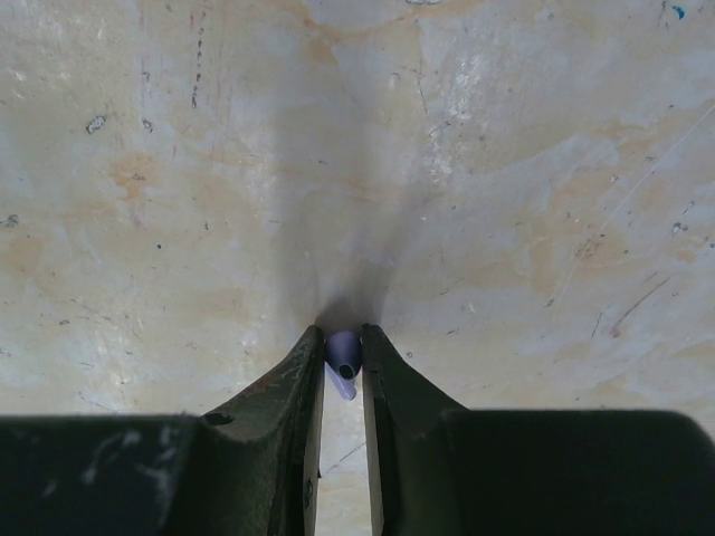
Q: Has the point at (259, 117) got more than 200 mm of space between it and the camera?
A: Nope
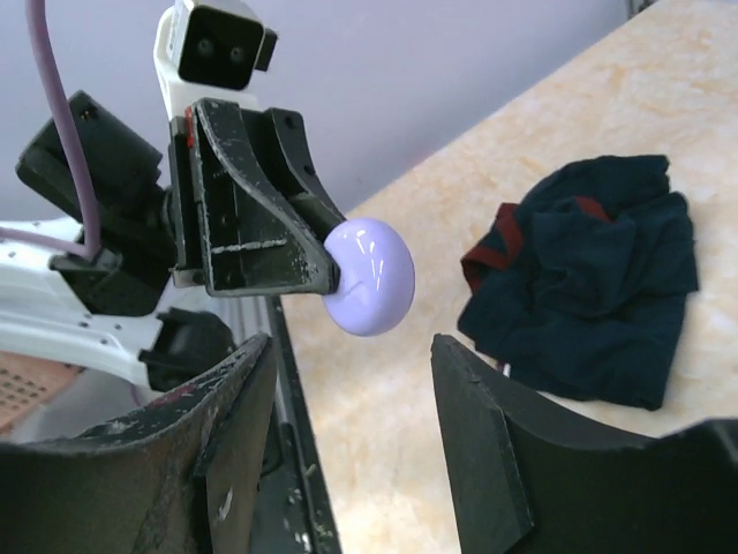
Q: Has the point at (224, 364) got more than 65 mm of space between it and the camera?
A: Yep
